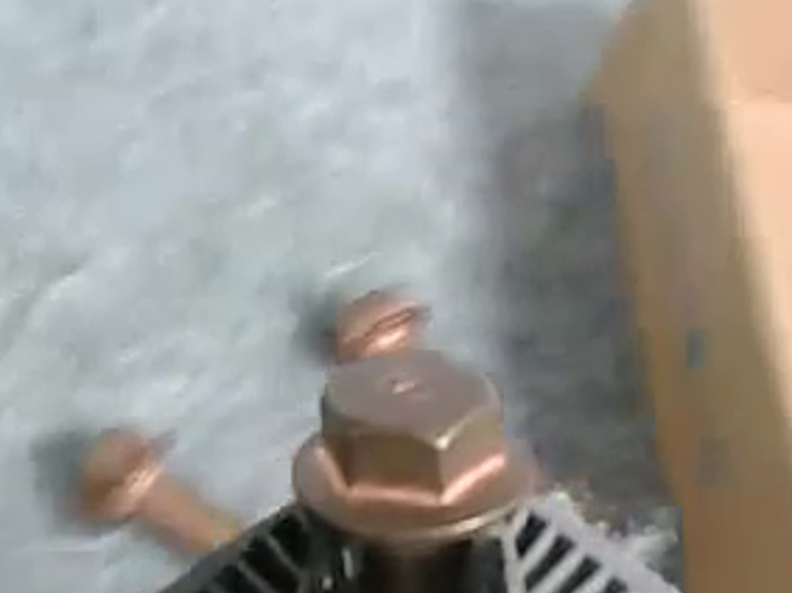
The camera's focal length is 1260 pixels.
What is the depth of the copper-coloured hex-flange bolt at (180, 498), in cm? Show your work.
Real size ≈ 2.9 cm
Endpoints: (82, 466), (239, 518)
Apparent size = √((239 - 82)² + (518 - 466)²) = 165 px
Distance = focal length × real size / apparent size = 1260 × 2.9 / 165 = 22.1 cm
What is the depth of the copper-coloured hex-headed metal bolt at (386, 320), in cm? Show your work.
Real size ≈ 2.0 cm
Endpoints: (334, 332), (430, 311)
Apparent size = √((430 - 334)² + (332 - 311)²) = 98 px
Distance = focal length × real size / apparent size = 1260 × 2.0 / 98 = 25.7 cm
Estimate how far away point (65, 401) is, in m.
0.246
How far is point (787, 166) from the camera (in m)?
0.334
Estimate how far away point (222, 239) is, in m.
0.278
